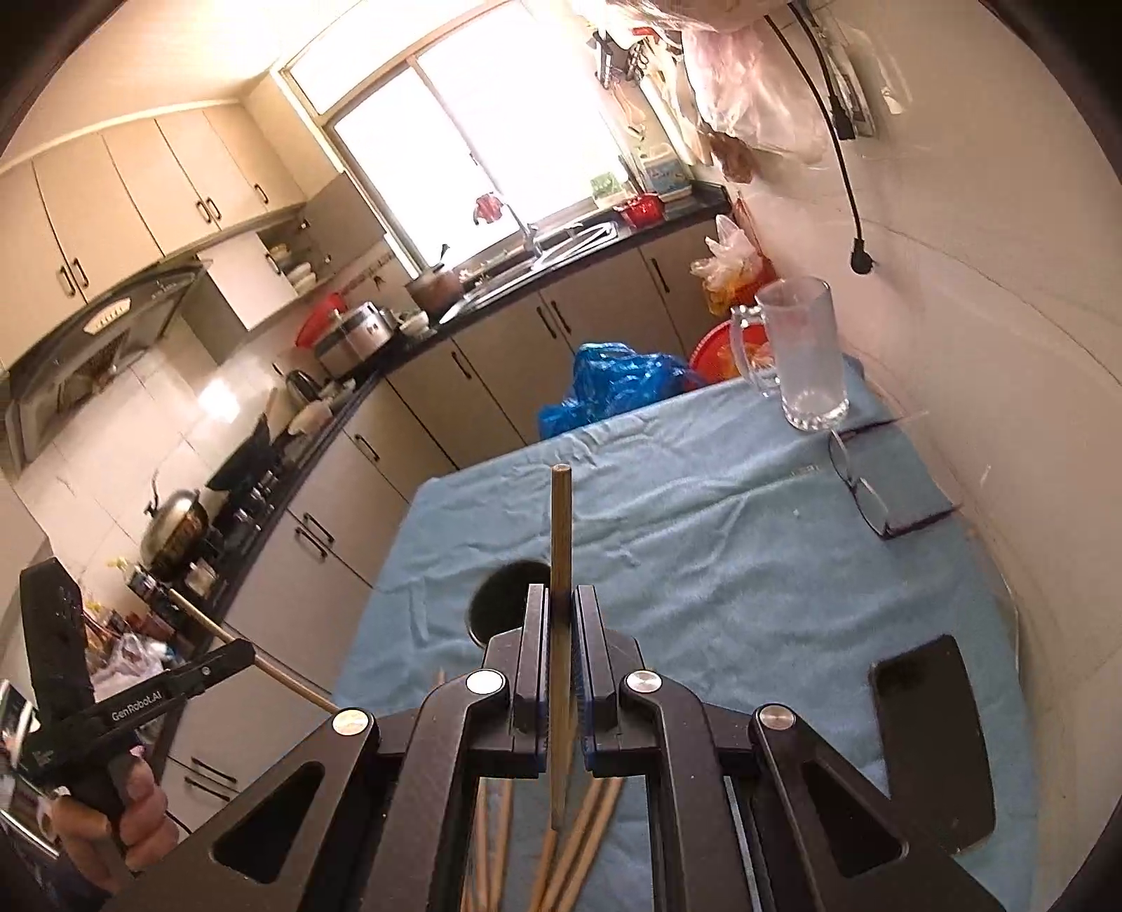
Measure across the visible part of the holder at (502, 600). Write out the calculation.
Actual span ≈ 7.9 cm
Edges: (475, 644), (530, 559)
Apparent span = √((530 − 475)² + (644 − 559)²) = 101 px
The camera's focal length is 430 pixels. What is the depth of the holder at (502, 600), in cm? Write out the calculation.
Depth = focal length × actual span ÷ apparent span = 430 × 7.9 ÷ 101 = 33.6 cm
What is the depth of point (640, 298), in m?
1.30
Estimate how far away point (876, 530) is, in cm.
29.1
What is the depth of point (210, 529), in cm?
102.7
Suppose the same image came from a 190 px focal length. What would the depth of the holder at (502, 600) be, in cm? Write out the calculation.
Depth = focal length × actual span ÷ apparent span = 190 × 7.9 ÷ 101 = 14.9 cm
